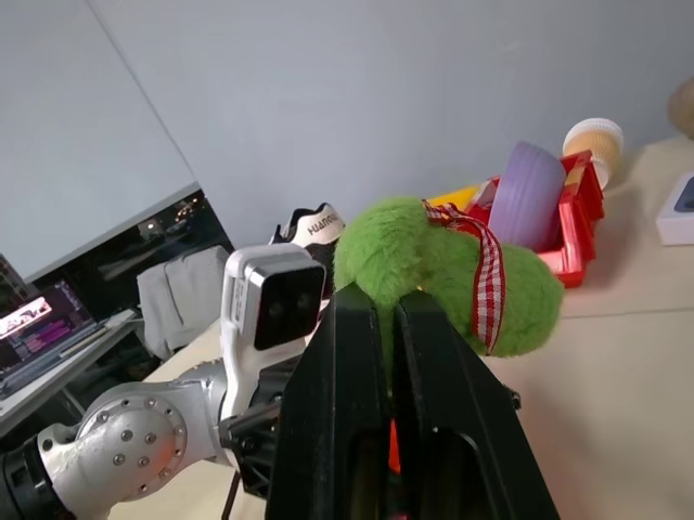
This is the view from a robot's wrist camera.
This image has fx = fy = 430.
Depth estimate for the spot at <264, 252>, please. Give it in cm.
The spot at <264, 252> has a depth from the camera of 20.8 cm.
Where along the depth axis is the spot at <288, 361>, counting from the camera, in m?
The z-distance from the camera to the spot at <288, 361> is 0.219 m.
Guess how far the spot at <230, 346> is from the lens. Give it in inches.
The camera sees the spot at <230, 346> at a depth of 8.2 in.
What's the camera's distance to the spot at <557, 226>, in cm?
The spot at <557, 226> sits 39.4 cm from the camera.
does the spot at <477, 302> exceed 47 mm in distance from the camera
yes
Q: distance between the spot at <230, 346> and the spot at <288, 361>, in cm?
A string stretched from the spot at <230, 346> to the spot at <288, 361> would measure 3.1 cm.
